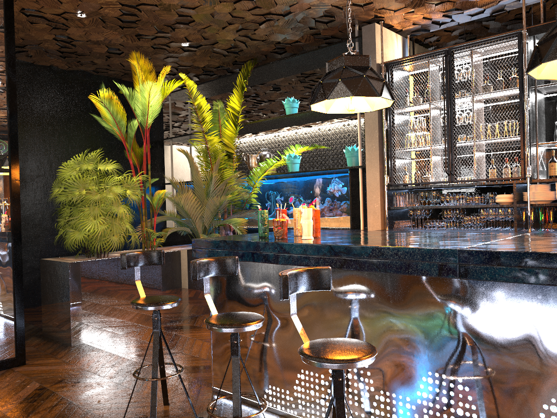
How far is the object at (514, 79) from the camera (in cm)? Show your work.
Edge pixels: (514, 67), (514, 88)
Actual size ≈ 22.1 cm
Size in the image = 88 - 67 = 21 px
Focal length ≈ 480 px
Distance from the camera = focal length · actual size / size in the image = 480 · 22.1 / 21 = 505.1 cm
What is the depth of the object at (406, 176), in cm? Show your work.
Edge pixels: (405, 165), (405, 184)
Actual size ≈ 22.6 cm
Size in the image = 184 - 165 = 19 px
Distance from the camera = focal length · actual size / size in the image = 480 · 22.6 / 19 = 570.9 cm
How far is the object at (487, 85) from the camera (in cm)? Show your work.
Edge pixels: (486, 75), (488, 93)
Actual size ≈ 19.4 cm
Size in the image = √((488 - 486)² + (93 - 75)²) = 18 px
Distance from the camera = focal length · actual size / size in the image = 480 · 19.4 / 18 = 517.3 cm
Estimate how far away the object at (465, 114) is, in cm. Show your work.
Edge pixels: (464, 105), (464, 124)
Actual size ≈ 21.7 cm
Size in the image = 124 - 105 = 19 px
Distance from the camera = focal length · actual size / size in the image = 480 · 21.7 / 19 = 548.2 cm
